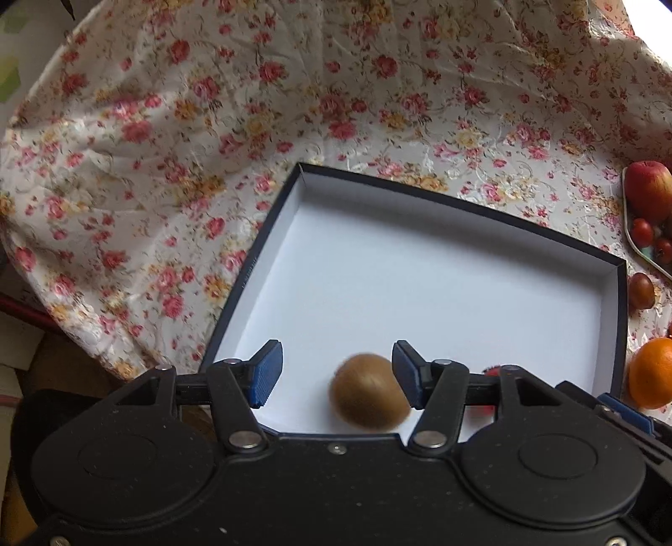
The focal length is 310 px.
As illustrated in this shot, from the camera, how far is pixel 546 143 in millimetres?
299

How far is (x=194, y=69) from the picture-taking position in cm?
23.2

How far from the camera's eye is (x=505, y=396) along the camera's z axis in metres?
0.074

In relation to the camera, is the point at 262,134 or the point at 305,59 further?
the point at 262,134

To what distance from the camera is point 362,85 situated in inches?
11.31

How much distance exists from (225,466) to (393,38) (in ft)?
1.155

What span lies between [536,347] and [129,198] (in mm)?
395

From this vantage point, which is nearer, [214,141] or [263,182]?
[214,141]

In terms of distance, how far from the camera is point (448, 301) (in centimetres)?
24.1

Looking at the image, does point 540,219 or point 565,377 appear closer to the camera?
point 565,377

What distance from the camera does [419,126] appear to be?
0.312 metres

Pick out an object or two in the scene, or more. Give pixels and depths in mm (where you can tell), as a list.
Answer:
- kiwi (368, 392)
- white-lined box (420, 219): 268 mm

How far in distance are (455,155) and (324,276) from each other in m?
0.197

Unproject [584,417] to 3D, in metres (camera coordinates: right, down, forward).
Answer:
(0.061, 0.036, 0.054)

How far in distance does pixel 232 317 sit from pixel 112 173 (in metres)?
0.179

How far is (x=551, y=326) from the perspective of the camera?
0.723 feet

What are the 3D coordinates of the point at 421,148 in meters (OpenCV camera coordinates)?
(0.090, -0.137, 0.314)

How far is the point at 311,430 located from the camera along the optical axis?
0.216 meters
